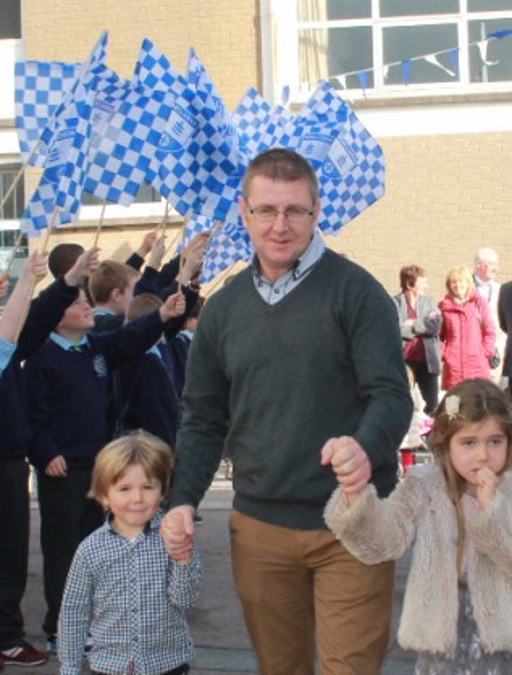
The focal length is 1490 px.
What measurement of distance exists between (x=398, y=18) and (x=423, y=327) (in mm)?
5810

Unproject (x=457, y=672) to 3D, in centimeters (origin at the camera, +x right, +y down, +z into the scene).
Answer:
(57, 95, 423)

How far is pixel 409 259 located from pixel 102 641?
13656 millimetres

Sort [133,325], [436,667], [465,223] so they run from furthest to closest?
[465,223], [133,325], [436,667]

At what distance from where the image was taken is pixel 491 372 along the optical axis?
14572 mm

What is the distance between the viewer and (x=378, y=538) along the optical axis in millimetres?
4150

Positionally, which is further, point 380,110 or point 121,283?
point 380,110

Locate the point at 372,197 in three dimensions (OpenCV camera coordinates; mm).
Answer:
(721, -866, 9230)

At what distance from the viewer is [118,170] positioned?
7.72 m

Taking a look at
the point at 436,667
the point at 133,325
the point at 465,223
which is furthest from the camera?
the point at 465,223

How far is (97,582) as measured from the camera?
465 cm

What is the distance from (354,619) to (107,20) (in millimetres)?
14952

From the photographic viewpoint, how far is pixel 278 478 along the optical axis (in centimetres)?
437

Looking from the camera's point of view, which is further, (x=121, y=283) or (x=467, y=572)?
(x=121, y=283)

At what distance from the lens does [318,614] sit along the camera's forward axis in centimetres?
438

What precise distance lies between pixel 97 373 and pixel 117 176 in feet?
3.63

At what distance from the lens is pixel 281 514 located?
14.4ft

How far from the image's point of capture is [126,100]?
7.77 m

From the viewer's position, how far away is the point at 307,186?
443cm

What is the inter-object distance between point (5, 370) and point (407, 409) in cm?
307

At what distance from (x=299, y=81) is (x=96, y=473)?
45.8ft

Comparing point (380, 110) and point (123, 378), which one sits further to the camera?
point (380, 110)

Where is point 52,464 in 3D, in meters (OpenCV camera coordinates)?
(-0.94, 0.59, 6.99)
